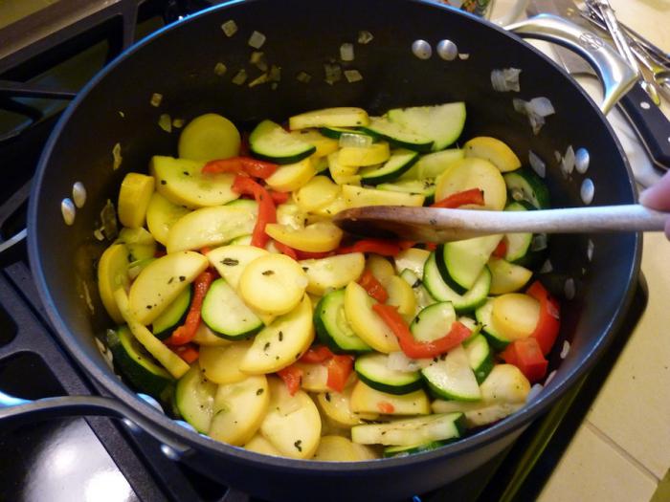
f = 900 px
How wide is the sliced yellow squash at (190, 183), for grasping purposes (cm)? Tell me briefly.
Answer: My estimate is 2.8 cm.
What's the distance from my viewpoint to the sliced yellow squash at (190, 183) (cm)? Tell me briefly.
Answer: That's 54.6 cm.
